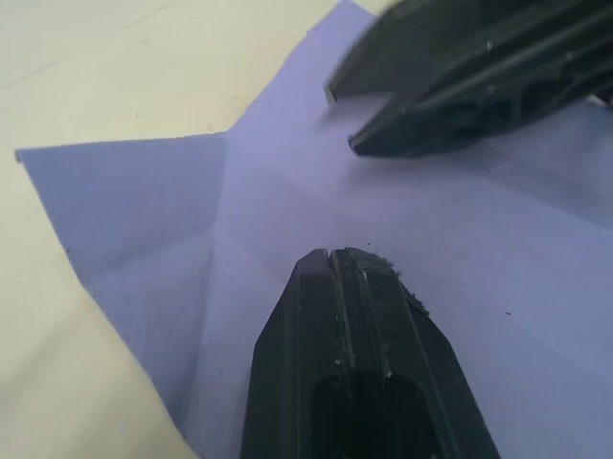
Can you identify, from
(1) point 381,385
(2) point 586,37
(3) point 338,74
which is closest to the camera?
(1) point 381,385

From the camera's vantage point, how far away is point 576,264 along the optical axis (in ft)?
0.312

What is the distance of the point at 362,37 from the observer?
0.110 metres

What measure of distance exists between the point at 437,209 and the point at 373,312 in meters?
0.055

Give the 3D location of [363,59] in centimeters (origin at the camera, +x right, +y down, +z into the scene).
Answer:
(1.6, -4.8, 10.7)

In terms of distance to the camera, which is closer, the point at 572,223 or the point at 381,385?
the point at 381,385

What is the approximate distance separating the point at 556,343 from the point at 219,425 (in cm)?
7.7

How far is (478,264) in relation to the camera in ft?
0.322

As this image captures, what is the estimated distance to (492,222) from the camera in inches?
4.10

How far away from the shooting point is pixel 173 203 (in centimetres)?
10.4

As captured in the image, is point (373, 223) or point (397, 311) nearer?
point (397, 311)

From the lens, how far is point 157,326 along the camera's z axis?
0.083 m

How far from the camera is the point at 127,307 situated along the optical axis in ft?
0.279

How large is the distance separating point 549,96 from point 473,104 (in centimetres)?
1.8

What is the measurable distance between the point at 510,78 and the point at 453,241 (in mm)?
42

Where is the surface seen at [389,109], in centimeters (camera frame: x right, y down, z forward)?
(2.1, -3.1, 9.8)

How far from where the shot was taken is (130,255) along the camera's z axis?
9.1 centimetres

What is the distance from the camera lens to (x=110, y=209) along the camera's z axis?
9.7 cm

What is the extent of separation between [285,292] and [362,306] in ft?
0.049

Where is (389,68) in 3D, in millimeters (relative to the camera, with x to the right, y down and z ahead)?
(22, -43, 101)

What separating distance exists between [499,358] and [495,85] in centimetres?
6.1

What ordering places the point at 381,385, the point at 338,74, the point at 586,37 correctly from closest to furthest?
the point at 381,385 < the point at 586,37 < the point at 338,74

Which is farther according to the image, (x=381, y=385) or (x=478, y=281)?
(x=478, y=281)
